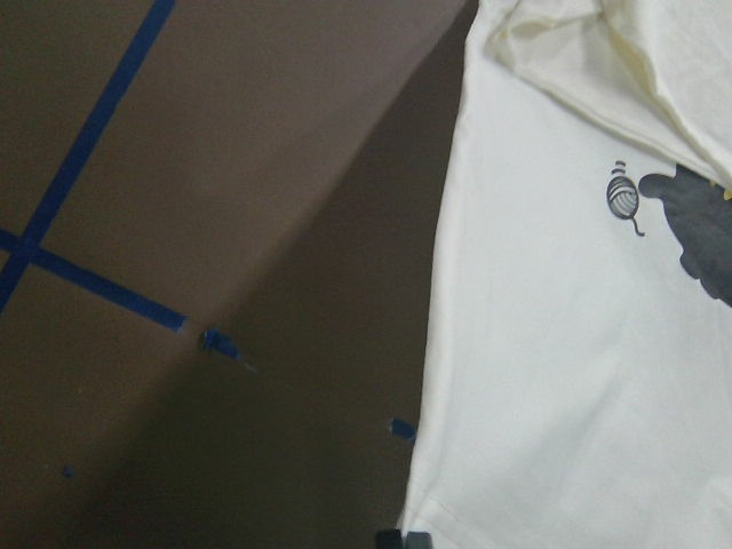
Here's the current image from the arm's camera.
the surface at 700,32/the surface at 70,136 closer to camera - the surface at 70,136
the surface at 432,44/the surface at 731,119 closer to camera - the surface at 432,44
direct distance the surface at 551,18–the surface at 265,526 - 0.37m
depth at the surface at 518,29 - 0.35m
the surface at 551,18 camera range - 0.35m
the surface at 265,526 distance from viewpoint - 0.32m
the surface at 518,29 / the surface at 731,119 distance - 0.18m
